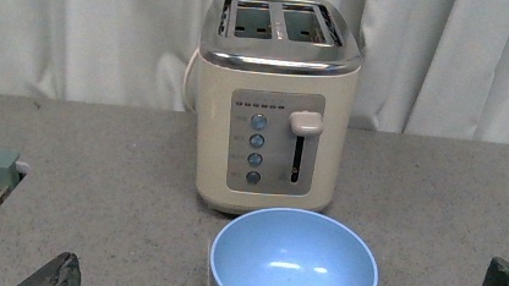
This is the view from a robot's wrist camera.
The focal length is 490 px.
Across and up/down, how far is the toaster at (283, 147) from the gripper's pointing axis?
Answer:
0.039 meters right / 0.136 meters down
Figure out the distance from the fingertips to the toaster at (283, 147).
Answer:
approximately 0.367 meters
